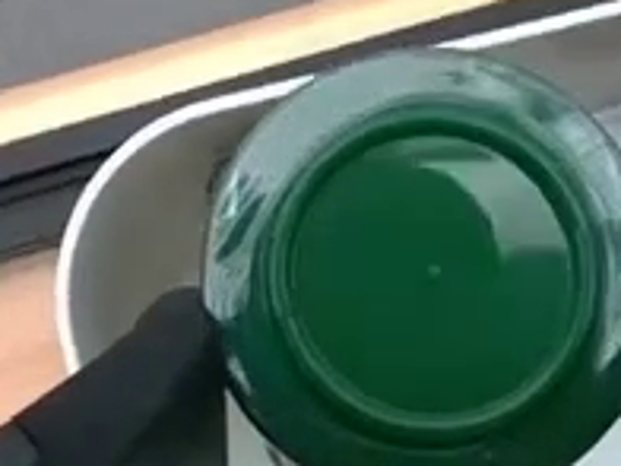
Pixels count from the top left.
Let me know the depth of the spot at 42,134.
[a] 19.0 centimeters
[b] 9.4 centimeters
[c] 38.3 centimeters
a
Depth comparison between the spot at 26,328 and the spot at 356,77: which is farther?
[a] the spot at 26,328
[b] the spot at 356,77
a
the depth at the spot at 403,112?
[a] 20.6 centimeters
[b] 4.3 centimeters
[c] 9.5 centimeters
c
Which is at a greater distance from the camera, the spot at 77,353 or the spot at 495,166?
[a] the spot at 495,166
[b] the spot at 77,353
b
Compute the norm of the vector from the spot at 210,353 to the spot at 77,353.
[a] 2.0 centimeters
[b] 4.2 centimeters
b
